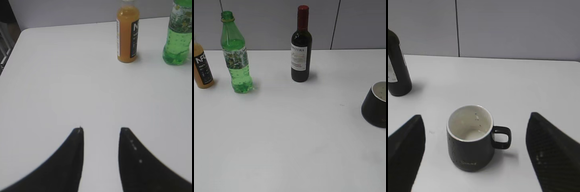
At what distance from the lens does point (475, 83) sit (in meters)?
0.520

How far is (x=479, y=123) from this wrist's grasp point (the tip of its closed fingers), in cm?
26.1

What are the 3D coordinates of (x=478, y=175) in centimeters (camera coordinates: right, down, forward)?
(-0.9, 13.7, 34.4)

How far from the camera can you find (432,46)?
1.939 ft

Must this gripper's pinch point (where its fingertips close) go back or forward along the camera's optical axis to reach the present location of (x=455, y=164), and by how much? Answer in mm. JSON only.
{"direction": "forward", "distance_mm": 230}

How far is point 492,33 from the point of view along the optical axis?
556 millimetres

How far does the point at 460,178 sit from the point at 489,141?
8.5 cm

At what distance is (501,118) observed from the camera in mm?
435

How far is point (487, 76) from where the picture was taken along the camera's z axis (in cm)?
54.0

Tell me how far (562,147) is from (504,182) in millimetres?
281

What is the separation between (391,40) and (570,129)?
411 mm

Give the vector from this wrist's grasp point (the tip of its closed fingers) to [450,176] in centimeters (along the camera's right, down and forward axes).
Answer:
(-5.3, 11.7, 22.0)

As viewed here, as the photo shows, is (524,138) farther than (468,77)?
No

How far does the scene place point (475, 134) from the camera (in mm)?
401

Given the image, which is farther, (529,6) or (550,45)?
(550,45)

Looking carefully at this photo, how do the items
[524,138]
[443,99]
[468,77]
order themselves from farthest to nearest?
[468,77] → [443,99] → [524,138]

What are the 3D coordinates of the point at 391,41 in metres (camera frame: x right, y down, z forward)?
(-0.188, -0.111, 0.395)

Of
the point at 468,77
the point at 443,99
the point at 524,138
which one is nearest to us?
the point at 524,138

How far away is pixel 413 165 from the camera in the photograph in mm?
102

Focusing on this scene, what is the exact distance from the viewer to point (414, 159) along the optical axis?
0.337 ft

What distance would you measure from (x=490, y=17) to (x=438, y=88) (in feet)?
0.777

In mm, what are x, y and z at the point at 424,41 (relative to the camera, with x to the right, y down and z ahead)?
(-178, -165, 580)

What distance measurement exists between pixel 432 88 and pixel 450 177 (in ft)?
0.788

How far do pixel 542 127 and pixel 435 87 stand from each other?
43.8 centimetres

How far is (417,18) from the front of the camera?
53.5cm

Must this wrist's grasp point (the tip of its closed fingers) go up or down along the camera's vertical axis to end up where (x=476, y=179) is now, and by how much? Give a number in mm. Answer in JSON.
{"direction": "down", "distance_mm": 120}

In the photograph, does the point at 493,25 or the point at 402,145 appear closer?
the point at 402,145
